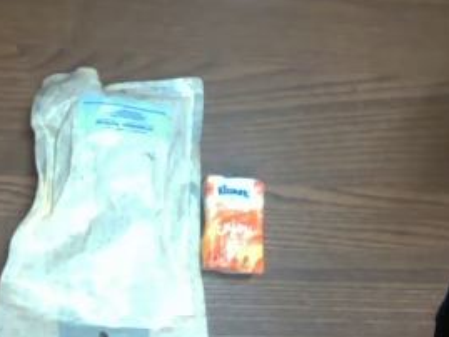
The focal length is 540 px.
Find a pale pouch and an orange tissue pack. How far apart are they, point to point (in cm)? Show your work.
Pale pouch: pixel (100, 284), depth: about 40.0 cm
Orange tissue pack: pixel (234, 194), depth: about 44.4 cm
Offset in the image plane: about 11.9 cm
Depth offset = 44.4 - 40.0 = 4.4 cm
Total distance = sqrt(offset in the image plane^2 + depth offset^2) = sqrt(11.9^2 + 4.4^2) = 12.7 cm
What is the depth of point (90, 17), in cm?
51.3
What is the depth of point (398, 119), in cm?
53.8
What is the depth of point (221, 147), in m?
0.488
